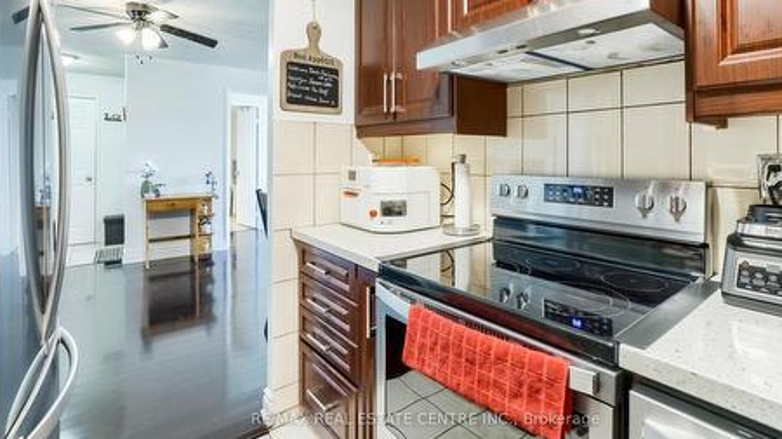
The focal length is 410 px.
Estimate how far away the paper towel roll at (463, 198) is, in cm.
164.6
